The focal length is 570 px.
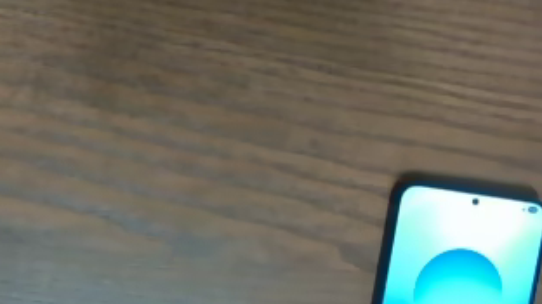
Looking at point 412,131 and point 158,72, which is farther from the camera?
point 412,131

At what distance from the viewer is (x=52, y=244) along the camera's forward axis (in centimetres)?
23.9

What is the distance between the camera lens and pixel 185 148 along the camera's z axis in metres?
0.255

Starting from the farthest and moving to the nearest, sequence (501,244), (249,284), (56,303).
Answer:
(501,244) → (249,284) → (56,303)

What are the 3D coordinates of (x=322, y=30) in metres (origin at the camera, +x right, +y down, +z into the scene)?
(0.022, -0.055, 0.272)

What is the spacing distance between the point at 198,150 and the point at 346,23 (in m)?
0.089

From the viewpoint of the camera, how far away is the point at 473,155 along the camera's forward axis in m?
0.289

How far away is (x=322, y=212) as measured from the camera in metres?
0.270

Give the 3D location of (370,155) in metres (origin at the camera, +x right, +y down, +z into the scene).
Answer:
(0.045, 0.002, 0.276)

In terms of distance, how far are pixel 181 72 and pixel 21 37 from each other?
0.072m

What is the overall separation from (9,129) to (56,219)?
0.148 feet

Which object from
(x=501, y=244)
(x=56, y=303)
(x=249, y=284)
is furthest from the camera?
(x=501, y=244)

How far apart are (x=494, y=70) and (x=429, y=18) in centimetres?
4.0

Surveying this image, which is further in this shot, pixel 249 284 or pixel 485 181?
pixel 485 181

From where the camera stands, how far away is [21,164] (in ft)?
0.776

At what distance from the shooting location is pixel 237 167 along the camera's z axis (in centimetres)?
26.1

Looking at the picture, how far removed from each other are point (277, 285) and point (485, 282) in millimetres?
97

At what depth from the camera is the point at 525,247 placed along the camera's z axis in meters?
0.284

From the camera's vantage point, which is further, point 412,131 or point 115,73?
point 412,131

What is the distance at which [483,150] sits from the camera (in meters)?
0.290

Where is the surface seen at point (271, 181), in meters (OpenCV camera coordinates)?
(0.000, 0.014, 0.265)

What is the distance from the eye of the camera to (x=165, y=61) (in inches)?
9.99

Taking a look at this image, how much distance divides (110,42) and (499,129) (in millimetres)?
187
